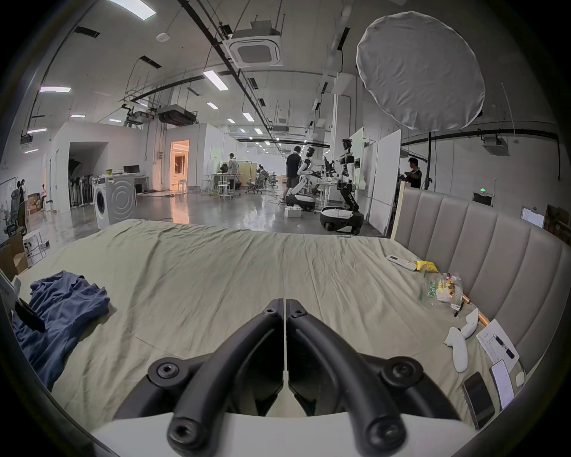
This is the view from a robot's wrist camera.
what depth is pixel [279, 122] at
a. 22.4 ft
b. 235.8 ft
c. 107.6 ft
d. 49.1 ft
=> a
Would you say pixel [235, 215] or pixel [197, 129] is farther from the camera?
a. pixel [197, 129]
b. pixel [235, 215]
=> a
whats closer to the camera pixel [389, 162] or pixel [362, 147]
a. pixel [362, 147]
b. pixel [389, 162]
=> b
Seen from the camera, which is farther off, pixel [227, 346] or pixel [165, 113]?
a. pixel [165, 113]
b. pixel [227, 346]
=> a
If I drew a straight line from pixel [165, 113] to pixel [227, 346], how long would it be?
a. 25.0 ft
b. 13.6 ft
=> a
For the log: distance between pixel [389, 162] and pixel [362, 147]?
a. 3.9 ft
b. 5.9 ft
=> a
